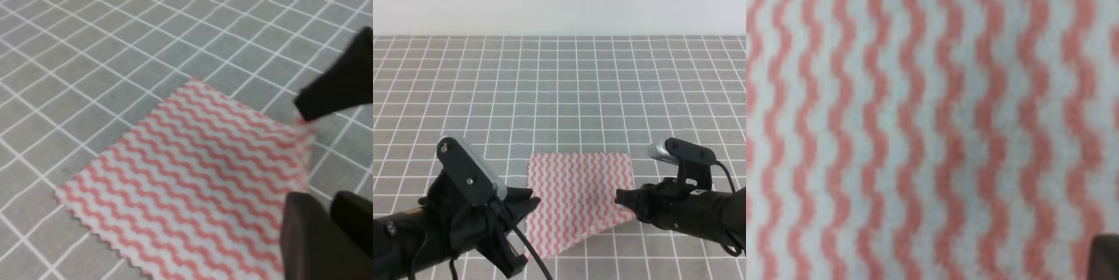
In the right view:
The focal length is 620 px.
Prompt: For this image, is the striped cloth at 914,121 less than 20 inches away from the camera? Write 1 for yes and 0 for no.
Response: 1

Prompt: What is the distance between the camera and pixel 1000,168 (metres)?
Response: Close to 0.201 metres.

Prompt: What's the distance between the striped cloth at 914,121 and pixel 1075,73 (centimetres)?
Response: approx 5.6 centimetres

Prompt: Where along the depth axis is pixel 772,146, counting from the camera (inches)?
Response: About 9.3 inches from the camera.

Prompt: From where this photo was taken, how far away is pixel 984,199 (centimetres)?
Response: That's 20.1 centimetres.

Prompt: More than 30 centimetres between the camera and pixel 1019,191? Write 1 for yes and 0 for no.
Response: 0

